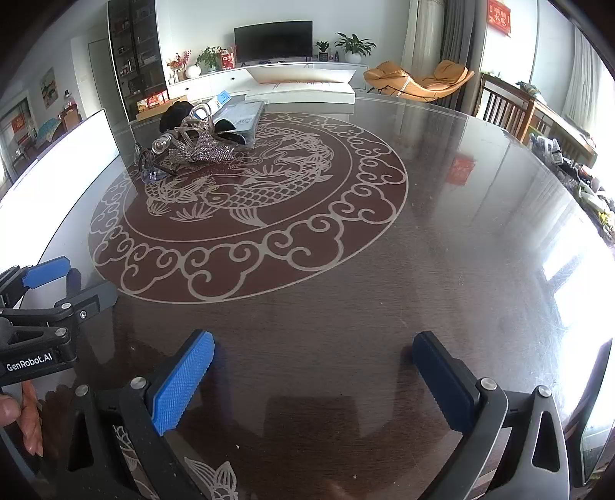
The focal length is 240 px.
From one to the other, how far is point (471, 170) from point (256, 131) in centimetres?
29.3

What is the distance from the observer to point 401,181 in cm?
21.0

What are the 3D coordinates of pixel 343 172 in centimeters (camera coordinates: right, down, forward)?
(3.1, -8.8, 21.4)

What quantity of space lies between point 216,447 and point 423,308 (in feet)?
0.456

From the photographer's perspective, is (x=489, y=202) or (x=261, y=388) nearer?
(x=261, y=388)

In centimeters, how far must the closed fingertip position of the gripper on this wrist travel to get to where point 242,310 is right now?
4.2

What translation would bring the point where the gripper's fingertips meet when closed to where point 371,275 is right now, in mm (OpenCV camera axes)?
(36, -30, 16)

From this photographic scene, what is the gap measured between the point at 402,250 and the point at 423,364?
0.084 metres

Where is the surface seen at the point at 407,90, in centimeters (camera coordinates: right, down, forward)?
(76.7, -138.7, 139.2)

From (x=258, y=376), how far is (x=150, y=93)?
357.8 centimetres

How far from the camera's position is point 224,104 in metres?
0.342

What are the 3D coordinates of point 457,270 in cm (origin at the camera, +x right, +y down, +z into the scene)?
(10.5, 0.4, 14.8)

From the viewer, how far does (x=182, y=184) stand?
211mm

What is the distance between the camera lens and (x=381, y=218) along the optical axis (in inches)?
6.96

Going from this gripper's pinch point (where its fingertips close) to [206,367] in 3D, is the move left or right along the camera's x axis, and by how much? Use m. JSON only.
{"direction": "left", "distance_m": 0.053}

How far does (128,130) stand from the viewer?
41.2cm

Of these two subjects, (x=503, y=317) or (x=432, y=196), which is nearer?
(x=503, y=317)

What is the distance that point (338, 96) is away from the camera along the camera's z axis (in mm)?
364

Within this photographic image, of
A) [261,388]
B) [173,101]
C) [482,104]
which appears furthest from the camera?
[173,101]

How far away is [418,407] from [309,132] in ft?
1.029

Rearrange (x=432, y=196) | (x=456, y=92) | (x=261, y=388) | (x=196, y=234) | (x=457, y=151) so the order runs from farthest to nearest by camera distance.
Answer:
(x=456, y=92)
(x=457, y=151)
(x=432, y=196)
(x=196, y=234)
(x=261, y=388)

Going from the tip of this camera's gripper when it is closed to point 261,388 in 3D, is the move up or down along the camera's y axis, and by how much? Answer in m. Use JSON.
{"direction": "down", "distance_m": 0.025}

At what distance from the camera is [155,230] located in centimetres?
17.2

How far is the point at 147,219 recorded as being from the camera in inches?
7.15

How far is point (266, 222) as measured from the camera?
0.173 metres

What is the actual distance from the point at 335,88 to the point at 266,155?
28.5cm
